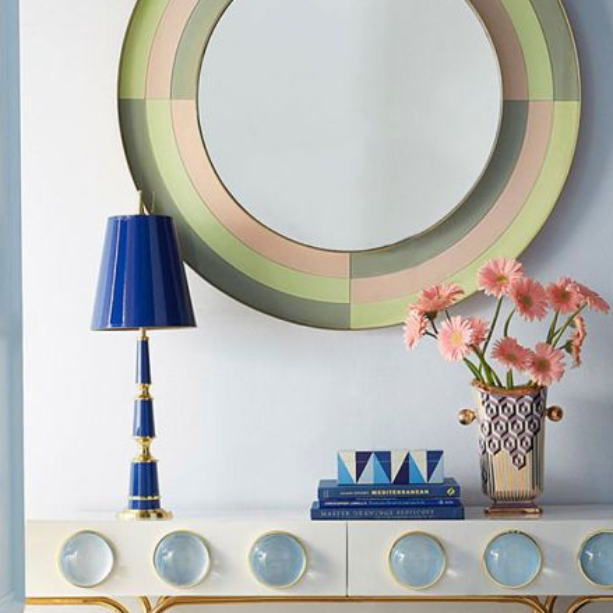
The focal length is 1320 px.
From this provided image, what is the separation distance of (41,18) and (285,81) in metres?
0.59

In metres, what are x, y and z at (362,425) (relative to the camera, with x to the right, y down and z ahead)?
(0.13, 0.27, 3.01)

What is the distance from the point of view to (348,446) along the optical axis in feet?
9.86

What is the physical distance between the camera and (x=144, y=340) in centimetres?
285

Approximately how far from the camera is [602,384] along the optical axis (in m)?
2.97

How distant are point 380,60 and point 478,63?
0.22 meters

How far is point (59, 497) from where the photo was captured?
10.00 ft

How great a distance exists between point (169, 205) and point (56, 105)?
0.36 m

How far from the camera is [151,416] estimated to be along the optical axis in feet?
9.25

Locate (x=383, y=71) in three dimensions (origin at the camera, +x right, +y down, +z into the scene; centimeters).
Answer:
(17, -53, 301)

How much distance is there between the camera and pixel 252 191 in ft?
9.91

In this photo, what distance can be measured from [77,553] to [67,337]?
0.60m

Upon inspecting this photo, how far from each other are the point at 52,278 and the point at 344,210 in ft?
2.28

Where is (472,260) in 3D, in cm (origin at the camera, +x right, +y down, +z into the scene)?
(37, -10, 298)

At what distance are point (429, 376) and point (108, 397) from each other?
0.74 meters

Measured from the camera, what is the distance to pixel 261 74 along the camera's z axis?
9.95ft

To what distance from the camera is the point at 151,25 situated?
120 inches

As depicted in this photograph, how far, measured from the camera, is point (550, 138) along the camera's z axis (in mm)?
2960
